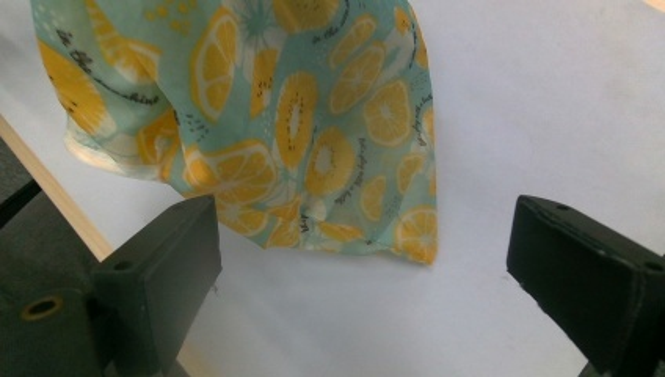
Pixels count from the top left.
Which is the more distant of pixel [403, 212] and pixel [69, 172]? Pixel [69, 172].
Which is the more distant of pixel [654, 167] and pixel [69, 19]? Pixel [654, 167].
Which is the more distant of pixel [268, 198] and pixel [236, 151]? Pixel [268, 198].
